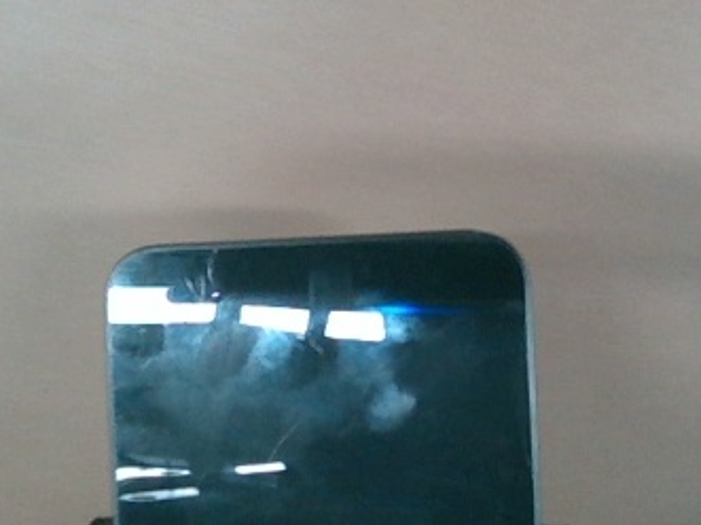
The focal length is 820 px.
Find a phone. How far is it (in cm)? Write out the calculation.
Position in the image: (327, 428)
Edge pixels: (115, 489), (534, 472)
Apparent span = sqrt((534 - 115)**2 + (489 - 472)**2) = 419 px
Physical span ~ 7.5 cm
Depth = focal length * physical span / apparent span = 820 * 7.5 / 419 = 14.7 cm
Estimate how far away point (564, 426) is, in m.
0.221
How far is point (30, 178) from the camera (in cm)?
20.7
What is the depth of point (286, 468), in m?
0.147
